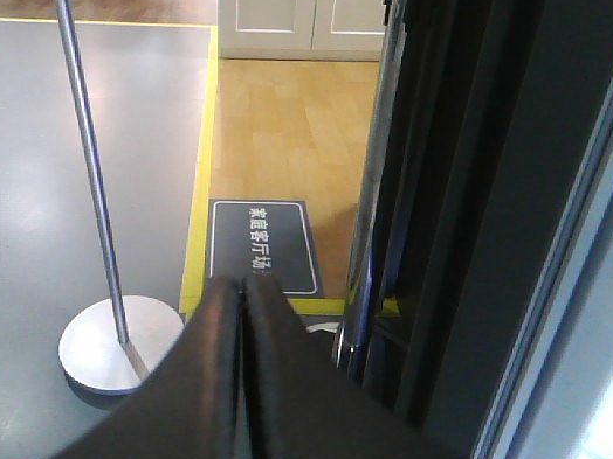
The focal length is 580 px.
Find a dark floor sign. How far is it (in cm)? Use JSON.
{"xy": [256, 236], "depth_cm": 165.2}
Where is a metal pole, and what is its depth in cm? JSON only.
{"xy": [87, 134], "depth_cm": 99.3}
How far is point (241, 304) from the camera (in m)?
0.102
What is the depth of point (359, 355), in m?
1.116
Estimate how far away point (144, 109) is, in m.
2.396
